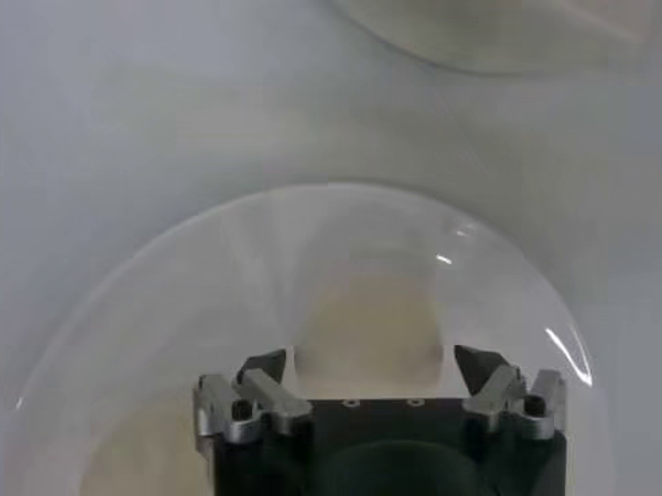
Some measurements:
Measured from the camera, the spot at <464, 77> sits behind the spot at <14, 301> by 4.0 cm.
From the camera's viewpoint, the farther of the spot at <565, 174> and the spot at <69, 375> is the spot at <565, 174>.
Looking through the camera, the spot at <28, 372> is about 22.2 cm away.
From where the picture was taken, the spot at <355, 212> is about 22.5 cm away.
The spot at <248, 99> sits 24.1 cm from the camera.
